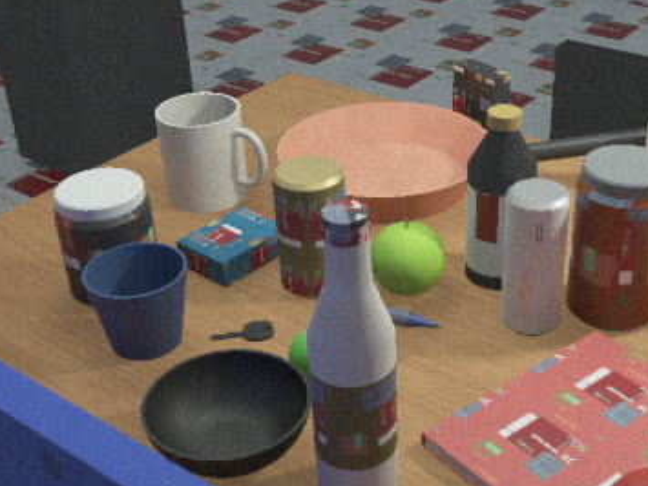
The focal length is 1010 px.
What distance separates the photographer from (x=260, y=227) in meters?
1.022

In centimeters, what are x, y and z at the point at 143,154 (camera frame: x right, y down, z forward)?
(-22.0, -10.8, 124.5)

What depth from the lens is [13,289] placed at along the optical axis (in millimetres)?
1002

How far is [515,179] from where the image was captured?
2.934ft

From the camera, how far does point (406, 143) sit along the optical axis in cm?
122.5

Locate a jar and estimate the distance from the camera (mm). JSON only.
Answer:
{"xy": [99, 218], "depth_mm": 910}

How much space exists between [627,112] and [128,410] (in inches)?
80.05

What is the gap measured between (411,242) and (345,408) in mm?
275

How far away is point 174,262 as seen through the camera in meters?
0.908

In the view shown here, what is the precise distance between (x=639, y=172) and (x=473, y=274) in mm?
199

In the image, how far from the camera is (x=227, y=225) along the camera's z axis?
1.029m

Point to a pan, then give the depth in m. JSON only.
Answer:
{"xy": [413, 154], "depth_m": 1.199}

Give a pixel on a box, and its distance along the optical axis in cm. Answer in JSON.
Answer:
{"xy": [230, 247], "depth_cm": 99.2}

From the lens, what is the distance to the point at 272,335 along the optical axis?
912mm

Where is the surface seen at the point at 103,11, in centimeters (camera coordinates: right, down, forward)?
(-57.7, -60.4, 268.4)

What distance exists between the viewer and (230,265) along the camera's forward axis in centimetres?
97.7
